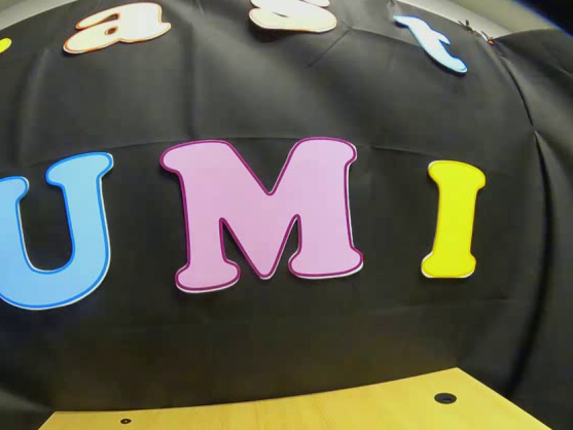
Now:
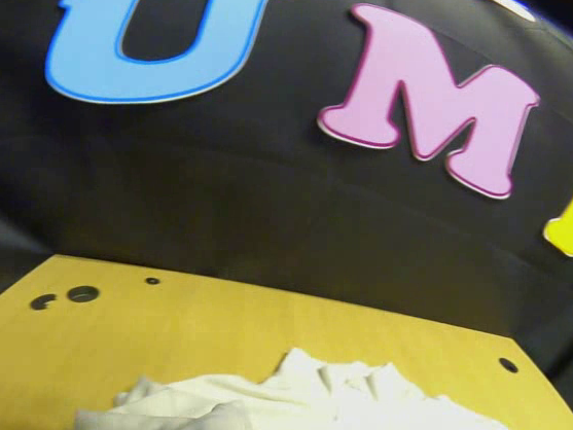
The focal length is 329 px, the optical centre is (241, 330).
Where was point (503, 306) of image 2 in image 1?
[424, 346]
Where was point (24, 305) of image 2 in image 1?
out of view
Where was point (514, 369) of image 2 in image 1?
[452, 399]
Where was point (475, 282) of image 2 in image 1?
[380, 341]
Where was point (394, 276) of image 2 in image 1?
[301, 366]
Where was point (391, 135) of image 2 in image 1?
[233, 271]
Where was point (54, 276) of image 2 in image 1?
[56, 429]
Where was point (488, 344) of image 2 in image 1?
[423, 385]
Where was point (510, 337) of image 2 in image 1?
[454, 367]
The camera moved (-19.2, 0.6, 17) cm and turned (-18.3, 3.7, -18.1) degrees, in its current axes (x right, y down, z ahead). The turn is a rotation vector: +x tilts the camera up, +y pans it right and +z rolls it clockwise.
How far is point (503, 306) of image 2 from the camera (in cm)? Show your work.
Same point in image 1: (424, 346)
Lens distortion: too large to triangulate
Depth by eye ~ 57.2 cm
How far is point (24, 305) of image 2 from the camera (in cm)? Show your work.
Same point in image 1: out of view, so can't triangulate
Depth by eye ~ 44.4 cm
